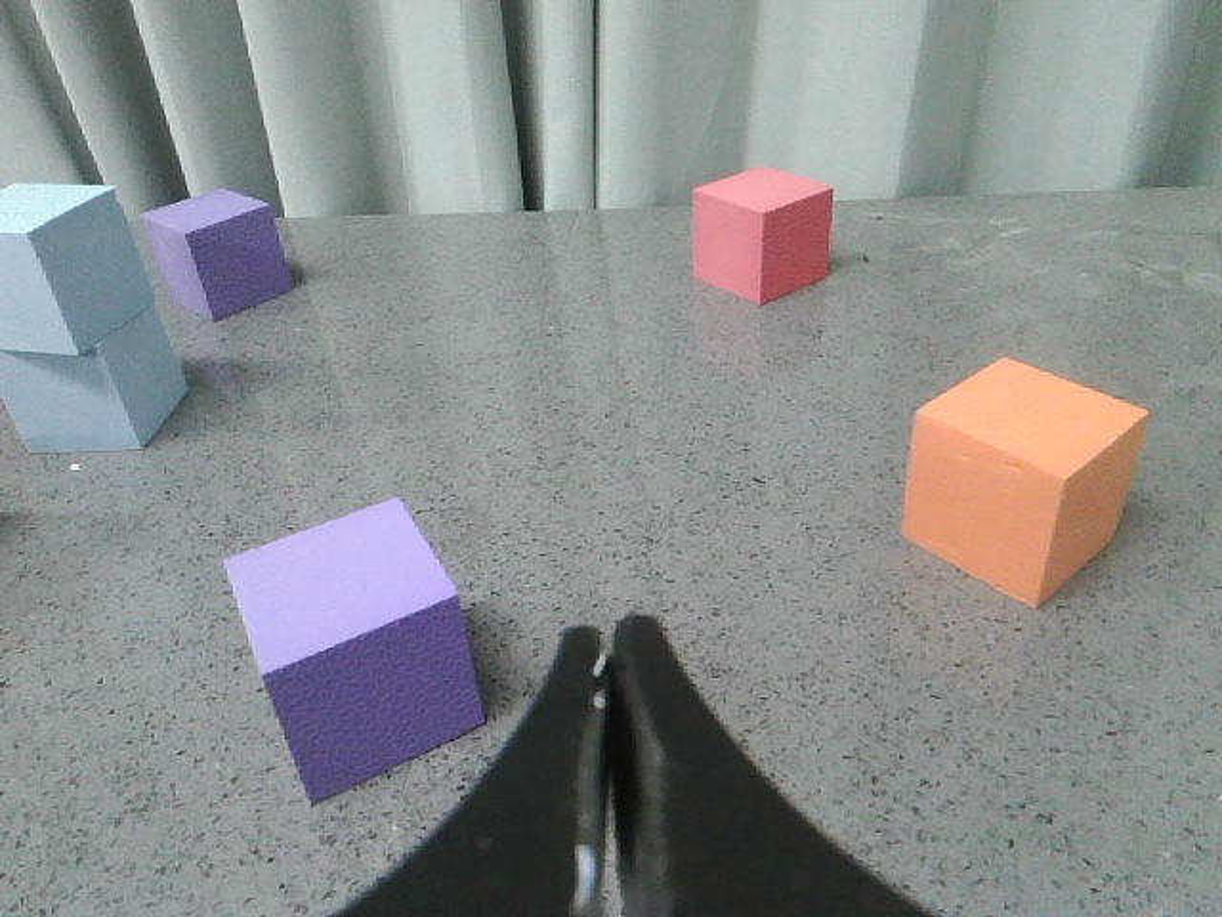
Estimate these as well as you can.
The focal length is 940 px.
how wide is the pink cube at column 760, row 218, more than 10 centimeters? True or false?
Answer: false
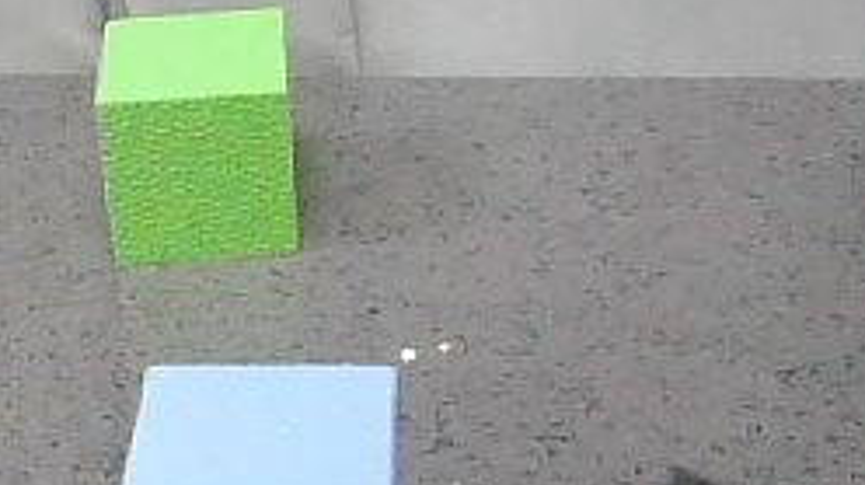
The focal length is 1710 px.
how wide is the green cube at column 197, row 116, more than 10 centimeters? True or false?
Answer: false
